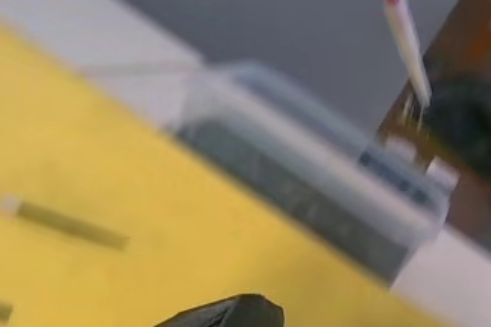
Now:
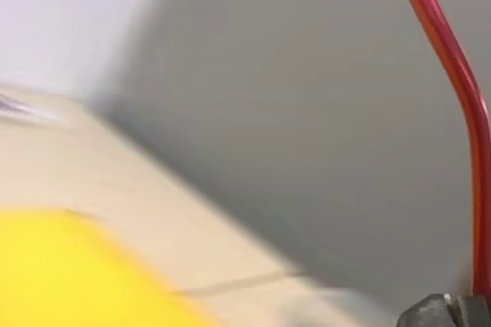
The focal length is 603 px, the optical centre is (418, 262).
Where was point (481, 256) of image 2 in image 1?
moved
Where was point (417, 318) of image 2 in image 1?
on the gripper
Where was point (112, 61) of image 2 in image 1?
out of view
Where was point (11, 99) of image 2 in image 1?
out of view
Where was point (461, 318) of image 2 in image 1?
on the gripper
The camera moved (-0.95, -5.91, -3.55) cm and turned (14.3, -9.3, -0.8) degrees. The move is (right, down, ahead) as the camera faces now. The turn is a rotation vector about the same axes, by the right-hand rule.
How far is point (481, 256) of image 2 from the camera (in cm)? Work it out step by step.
Match in image 1: it moved, so can't triangulate
Depth by eye: about 9.5 cm
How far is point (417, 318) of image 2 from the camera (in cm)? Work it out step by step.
Match in image 1: it moves with the camera, so can't triangulate
Depth by eye: about 7.7 cm
